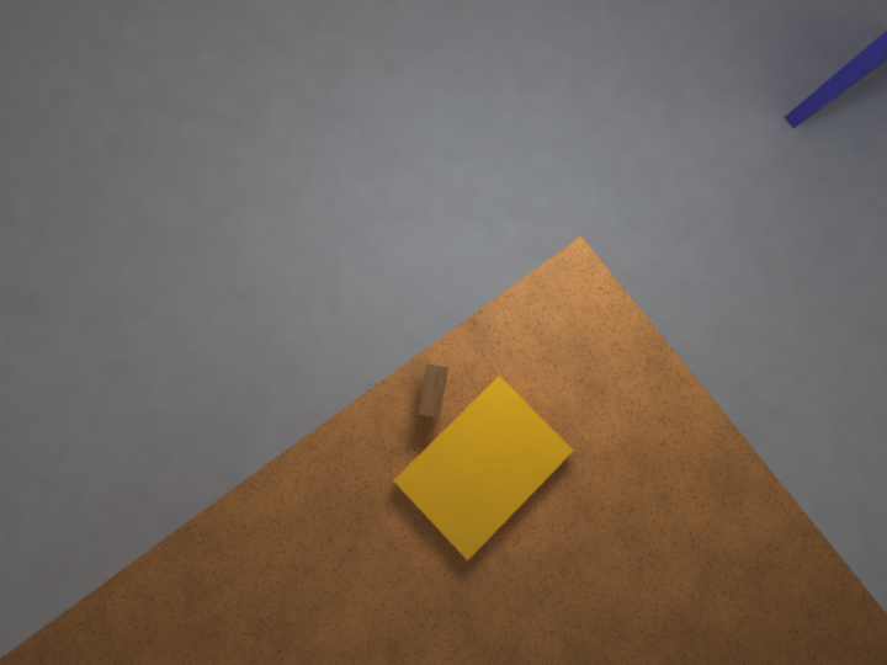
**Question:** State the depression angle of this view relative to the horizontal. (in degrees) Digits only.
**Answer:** 82

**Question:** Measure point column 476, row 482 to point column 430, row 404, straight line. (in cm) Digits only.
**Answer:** 11.3

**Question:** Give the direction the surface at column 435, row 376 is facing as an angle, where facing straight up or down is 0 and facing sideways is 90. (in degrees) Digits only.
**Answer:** 0

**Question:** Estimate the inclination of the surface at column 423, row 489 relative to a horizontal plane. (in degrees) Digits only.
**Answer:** 0

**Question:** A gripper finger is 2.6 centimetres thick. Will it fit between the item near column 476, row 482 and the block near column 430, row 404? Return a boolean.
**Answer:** False

